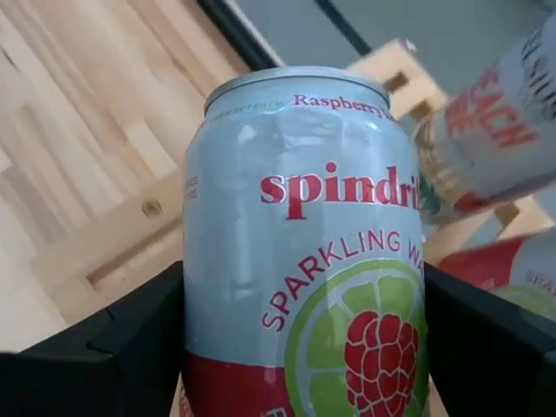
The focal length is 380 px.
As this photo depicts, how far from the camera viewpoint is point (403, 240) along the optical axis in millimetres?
85

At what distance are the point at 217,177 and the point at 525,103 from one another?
4.69 inches

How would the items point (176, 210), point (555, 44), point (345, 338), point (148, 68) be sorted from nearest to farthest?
1. point (345, 338)
2. point (555, 44)
3. point (176, 210)
4. point (148, 68)

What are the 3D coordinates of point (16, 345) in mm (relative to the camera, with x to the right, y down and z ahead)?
(-202, 106, 279)

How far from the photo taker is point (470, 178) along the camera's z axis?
171mm

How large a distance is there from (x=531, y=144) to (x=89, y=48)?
0.391 metres

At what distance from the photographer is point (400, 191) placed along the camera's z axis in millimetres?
88

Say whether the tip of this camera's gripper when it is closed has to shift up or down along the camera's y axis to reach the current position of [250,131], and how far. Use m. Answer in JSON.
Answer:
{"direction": "up", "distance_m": 0.036}

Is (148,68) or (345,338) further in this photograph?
(148,68)

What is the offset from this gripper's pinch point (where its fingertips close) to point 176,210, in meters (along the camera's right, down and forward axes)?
(-0.056, -0.018, 0.069)

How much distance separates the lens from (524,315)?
7.1cm

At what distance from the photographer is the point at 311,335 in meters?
0.074

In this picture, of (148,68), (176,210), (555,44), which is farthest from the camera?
(148,68)

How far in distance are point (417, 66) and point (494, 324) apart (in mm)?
229

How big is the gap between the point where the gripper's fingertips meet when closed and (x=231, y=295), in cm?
3.6

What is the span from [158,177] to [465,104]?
27.0 centimetres

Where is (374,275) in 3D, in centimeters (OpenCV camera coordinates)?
(2.0, 1.4, 7.9)

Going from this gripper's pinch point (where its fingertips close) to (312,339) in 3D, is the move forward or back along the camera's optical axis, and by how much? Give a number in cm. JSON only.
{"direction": "back", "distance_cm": 3.6}

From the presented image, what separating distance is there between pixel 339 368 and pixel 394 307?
0.057 feet

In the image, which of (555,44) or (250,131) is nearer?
(250,131)

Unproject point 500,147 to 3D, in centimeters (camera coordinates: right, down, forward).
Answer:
(8.9, -2.4, 15.2)

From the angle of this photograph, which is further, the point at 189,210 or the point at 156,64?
the point at 156,64

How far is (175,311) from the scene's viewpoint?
8.4 centimetres

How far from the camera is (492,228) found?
230mm

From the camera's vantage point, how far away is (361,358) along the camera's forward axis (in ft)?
0.243

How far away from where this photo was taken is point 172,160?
1.177 feet

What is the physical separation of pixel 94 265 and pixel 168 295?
3.89 inches
